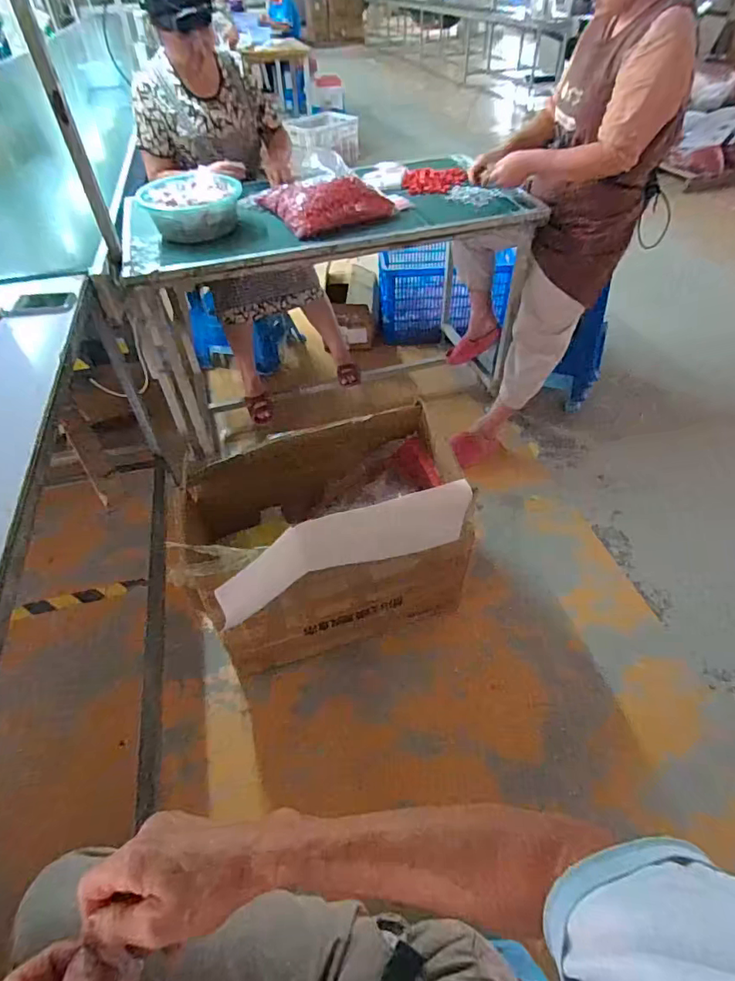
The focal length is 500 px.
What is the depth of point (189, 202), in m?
1.37
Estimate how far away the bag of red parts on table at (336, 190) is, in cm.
148.3
